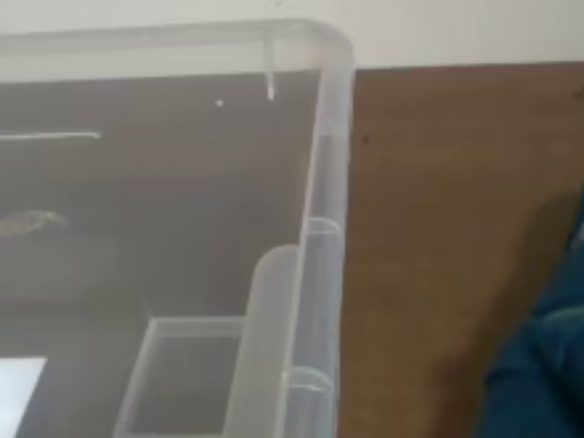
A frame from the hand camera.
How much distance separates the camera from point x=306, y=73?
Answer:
I'd estimate 31.9cm.
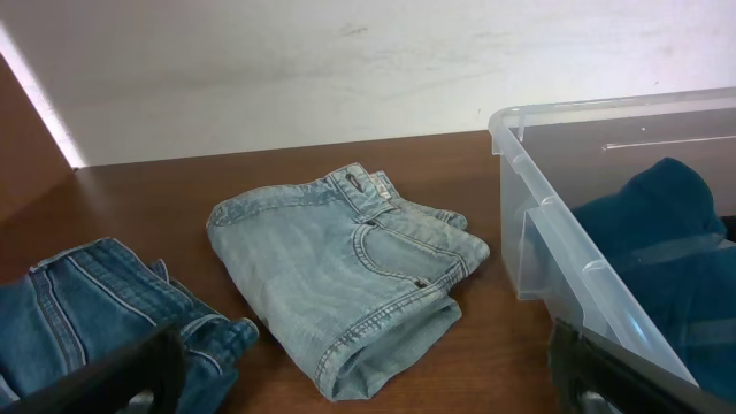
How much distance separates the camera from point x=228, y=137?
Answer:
I'd estimate 62.5cm.
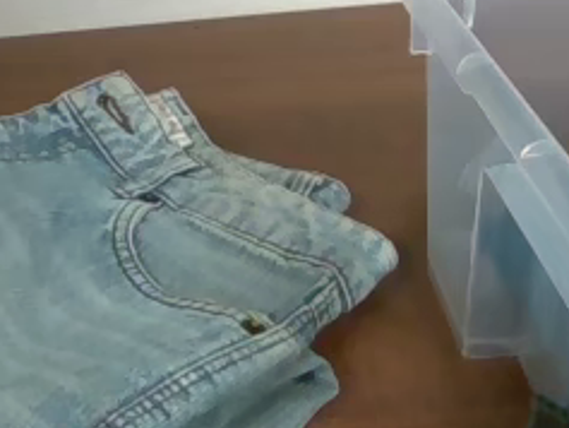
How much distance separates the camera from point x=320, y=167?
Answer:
I'd estimate 44.3cm.
